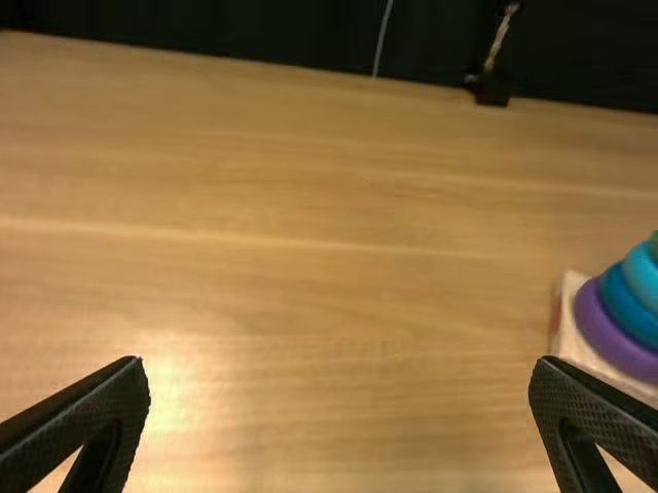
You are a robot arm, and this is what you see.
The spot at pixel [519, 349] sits 259 millimetres from the camera.
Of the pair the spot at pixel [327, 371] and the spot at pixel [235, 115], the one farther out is the spot at pixel [235, 115].
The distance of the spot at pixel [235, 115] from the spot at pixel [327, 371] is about 311 millimetres.
